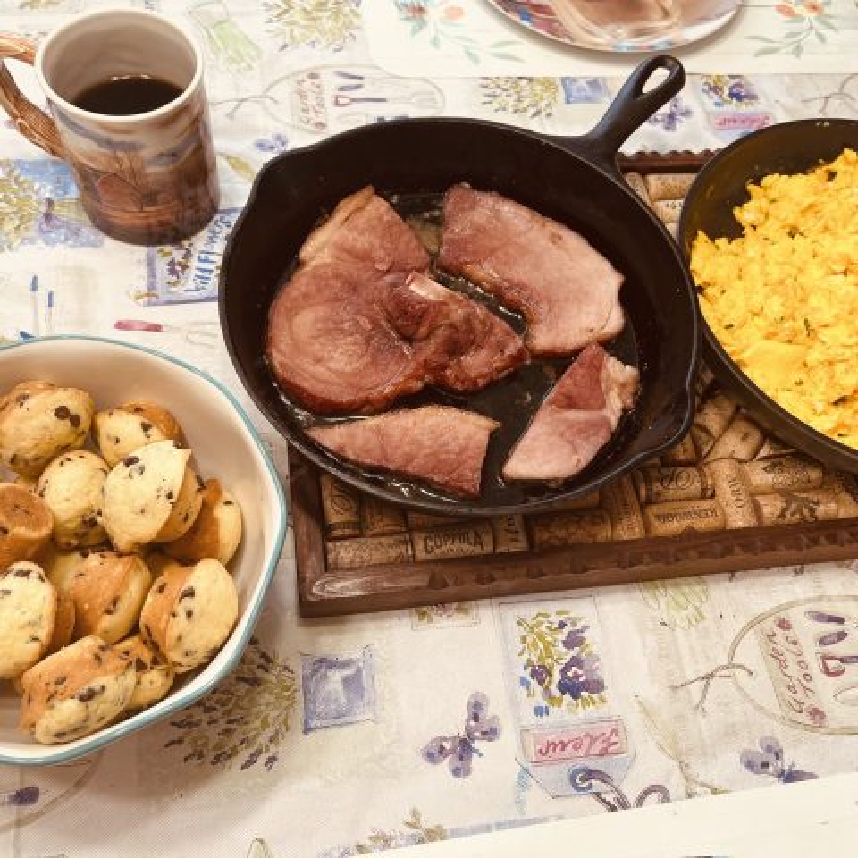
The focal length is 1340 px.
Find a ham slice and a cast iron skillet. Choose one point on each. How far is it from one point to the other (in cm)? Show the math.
Ham slice: pixel (378, 319), depth: about 76.6 cm
Cast iron skillet: pixel (531, 183), depth: about 80.0 cm
Gap across the image: about 12.3 cm
Depth gap = 80.0 - 76.6 = 3.4 cm
Total distance = sqrt(gap across the image^2 + depth gap^2) = sqrt(12.3^2 + 3.4^2) = 12.8 cm
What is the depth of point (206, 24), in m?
0.910
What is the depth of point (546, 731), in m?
0.691
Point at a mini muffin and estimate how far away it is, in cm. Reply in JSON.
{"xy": [75, 690], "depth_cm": 58.3}
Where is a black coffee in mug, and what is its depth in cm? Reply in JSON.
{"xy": [126, 95], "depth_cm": 75.7}
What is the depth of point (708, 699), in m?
0.708
